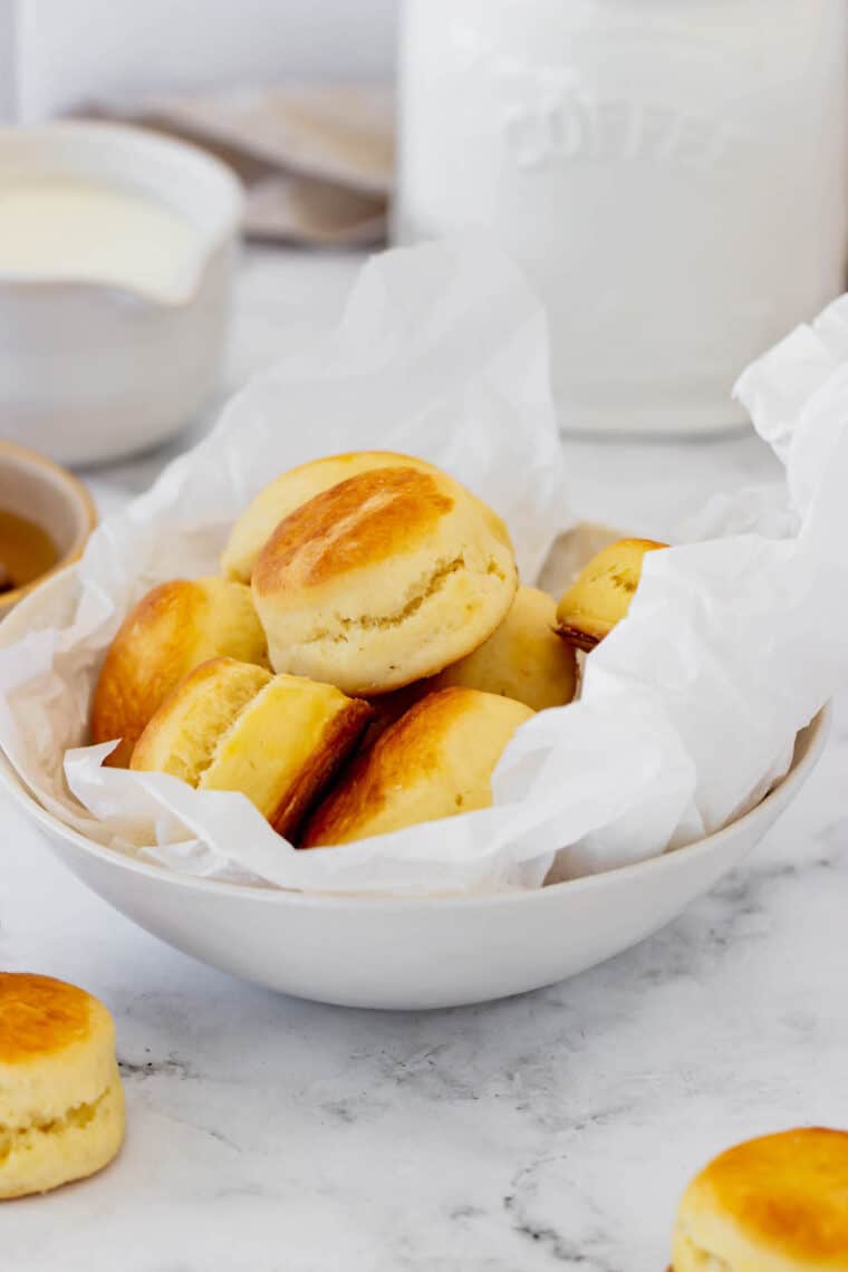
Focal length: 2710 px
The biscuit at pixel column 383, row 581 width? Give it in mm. 60 mm
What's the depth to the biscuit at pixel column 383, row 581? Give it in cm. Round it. 62 cm
